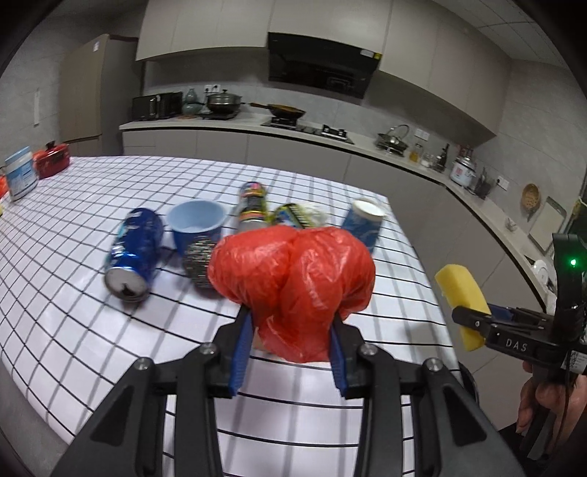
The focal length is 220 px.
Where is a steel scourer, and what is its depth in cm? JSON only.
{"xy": [200, 264], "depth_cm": 22.1}
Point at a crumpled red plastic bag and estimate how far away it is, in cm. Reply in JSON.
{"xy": [294, 279], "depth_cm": 9.6}
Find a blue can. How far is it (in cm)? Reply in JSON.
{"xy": [134, 259], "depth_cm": 18.6}
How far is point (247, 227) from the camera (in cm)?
27.9
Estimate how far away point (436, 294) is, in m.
1.45
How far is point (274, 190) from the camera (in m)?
0.48
